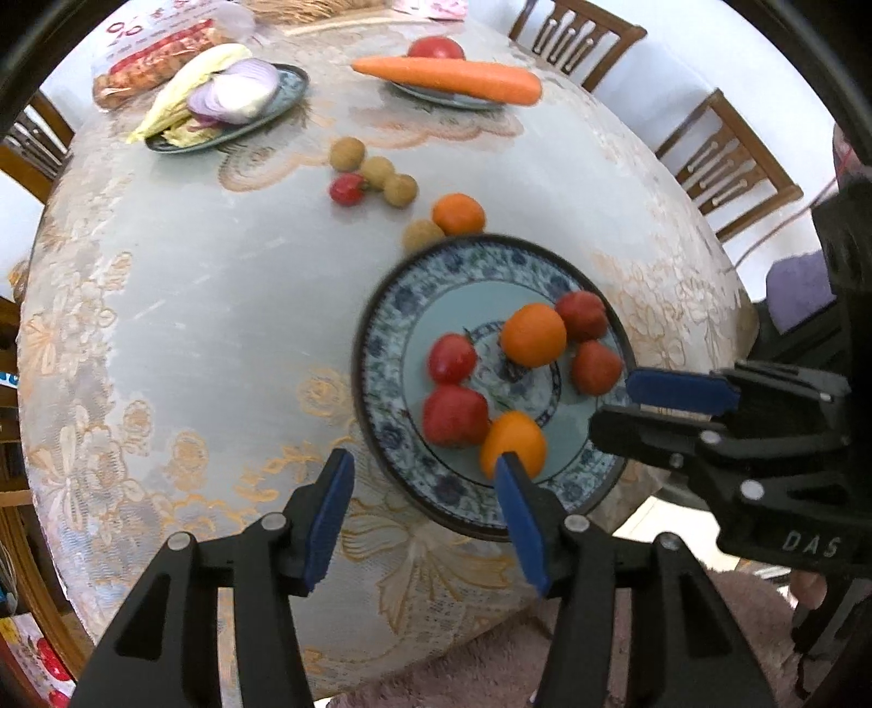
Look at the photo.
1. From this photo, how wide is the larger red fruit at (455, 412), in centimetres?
3.0 cm
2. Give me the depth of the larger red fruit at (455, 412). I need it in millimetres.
147 mm
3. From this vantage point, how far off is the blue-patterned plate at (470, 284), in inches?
7.7 in
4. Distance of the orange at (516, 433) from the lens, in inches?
5.9 in
